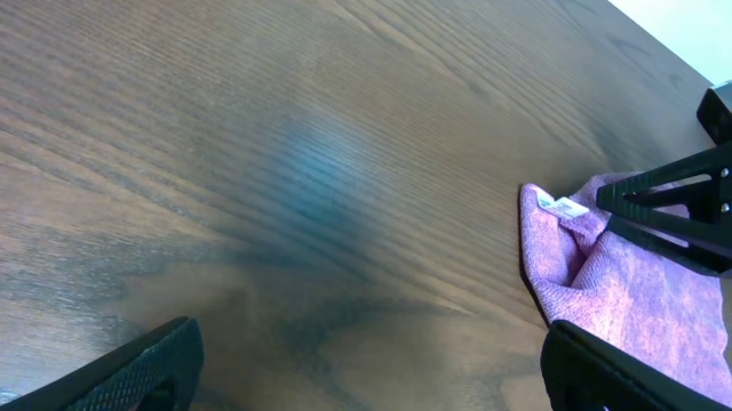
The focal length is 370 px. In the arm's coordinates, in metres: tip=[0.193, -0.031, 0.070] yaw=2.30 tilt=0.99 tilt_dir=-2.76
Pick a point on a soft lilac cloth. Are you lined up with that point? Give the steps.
Soft lilac cloth: at (609, 285)
Where the gripper would land if it went straight down: (277, 355)
Offset right in the image ≈ 0.222 m
Offset up in the image ≈ 0.051 m
Image right, in the arm's axes = (cos(yaw), sin(yaw)) = (cos(2.30), sin(2.30)) = (-0.666, 0.746)
Image up, in the arm's axes = (-sin(yaw), cos(yaw)) = (-0.746, -0.666)
Move = offset right · image right + offset up · image up = 0.222 · (-0.666, 0.746) + 0.051 · (-0.746, -0.666) = (-0.186, 0.132) m
Target = tip + move = (0.193, -0.031) + (-0.186, 0.132) = (0.007, 0.101) m
Distance to move = √((-0.186)² + 0.132²) = 0.228 m
Lined up (within 0.02 m)? 0.228 ≥ 0.02, so no
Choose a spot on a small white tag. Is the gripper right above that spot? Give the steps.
Small white tag: at (565, 209)
Where the gripper would land if it went straight down: (277, 355)
Offset right in the image ≈ 0.197 m
Offset up in the image ≈ 0.105 m
Image right, in the arm's axes = (cos(yaw), sin(yaw)) = (cos(2.30), sin(2.30)) = (-0.666, 0.746)
Image up, in the arm's axes = (-sin(yaw), cos(yaw)) = (-0.746, -0.666)
Move = offset right · image right + offset up · image up = 0.197 · (-0.666, 0.746) + 0.105 · (-0.746, -0.666) = (-0.210, 0.077) m
Target = tip + move = (0.193, -0.031) + (-0.210, 0.077) = (-0.017, 0.046) m
Distance to move = √((-0.210)² + 0.077²) = 0.224 m
Lined up (within 0.02 m)? 0.224 ≥ 0.02, so no
